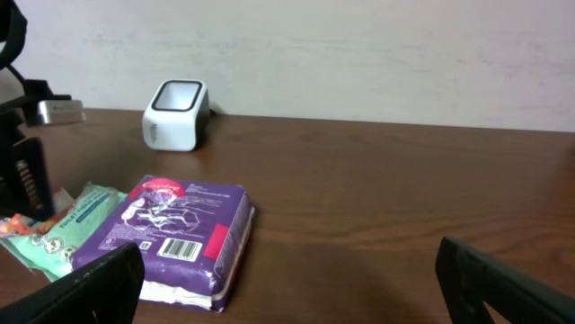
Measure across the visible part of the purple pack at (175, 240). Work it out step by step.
True span ≈ 12.7 cm
Endpoints: (98, 229), (242, 250)
Apparent span = √((242 − 98)² + (250 − 229)²) = 146 px
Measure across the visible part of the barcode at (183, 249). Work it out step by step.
True span ≈ 3.1 cm
Endpoints: (161, 246), (198, 252)
Apparent span = √((198 − 161)² + (252 − 246)²) = 37 px
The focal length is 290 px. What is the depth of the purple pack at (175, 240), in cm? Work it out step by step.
Depth = focal length × true span ÷ apparent span = 290 × 12.7 ÷ 146 = 25.2 cm
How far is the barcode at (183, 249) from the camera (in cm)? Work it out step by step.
Depth = focal length × true span ÷ apparent span = 290 × 3.1 ÷ 37 = 24.3 cm
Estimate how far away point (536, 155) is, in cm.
47.7
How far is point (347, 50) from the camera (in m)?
0.517
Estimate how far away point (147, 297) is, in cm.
23.8
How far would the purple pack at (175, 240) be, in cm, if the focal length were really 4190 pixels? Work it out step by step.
Depth = focal length × true span ÷ apparent span = 4190 × 12.7 ÷ 146 = 364.5 cm
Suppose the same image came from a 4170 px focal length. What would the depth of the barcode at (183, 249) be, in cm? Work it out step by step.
Depth = focal length × true span ÷ apparent span = 4170 × 3.1 ÷ 37 = 349.4 cm
